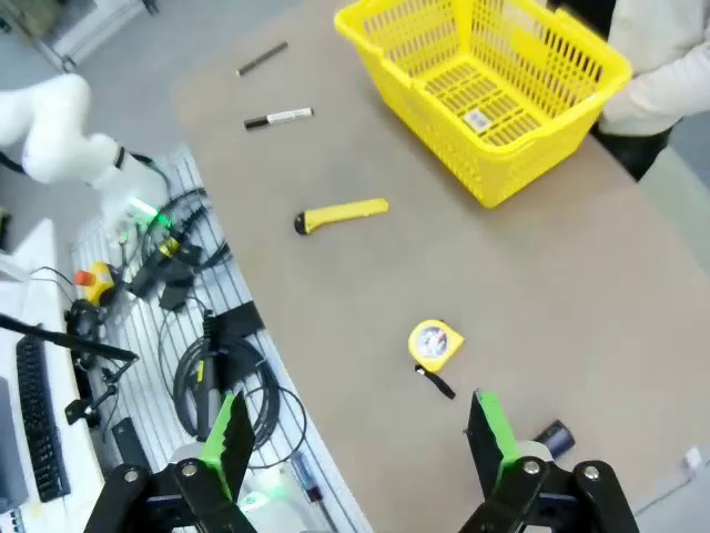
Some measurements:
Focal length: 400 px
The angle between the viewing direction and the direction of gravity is 25 degrees.
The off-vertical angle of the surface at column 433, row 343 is 88 degrees.
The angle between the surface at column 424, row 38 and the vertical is 6 degrees.
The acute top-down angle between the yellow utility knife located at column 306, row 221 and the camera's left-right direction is 12 degrees.
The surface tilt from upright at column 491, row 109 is 88 degrees.
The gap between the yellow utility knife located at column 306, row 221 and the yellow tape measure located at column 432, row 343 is 17.8 cm.
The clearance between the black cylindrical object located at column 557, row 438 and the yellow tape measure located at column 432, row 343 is 14.9 cm.
